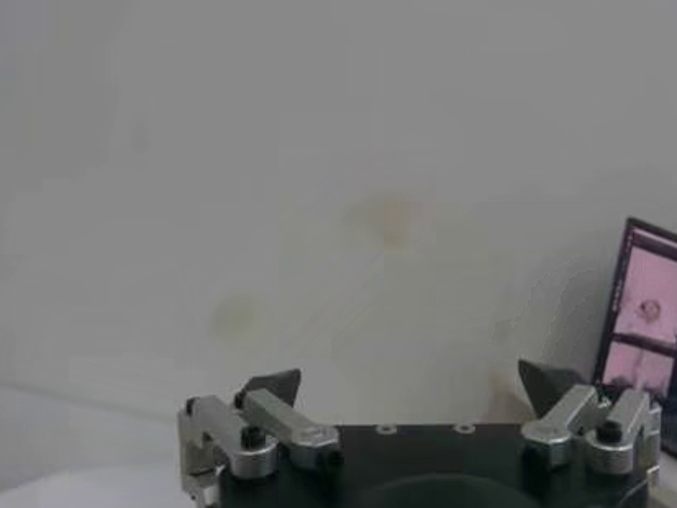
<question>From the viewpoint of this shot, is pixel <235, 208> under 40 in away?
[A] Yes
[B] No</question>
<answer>A</answer>
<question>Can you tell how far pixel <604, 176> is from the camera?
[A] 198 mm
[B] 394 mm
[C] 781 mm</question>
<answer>C</answer>
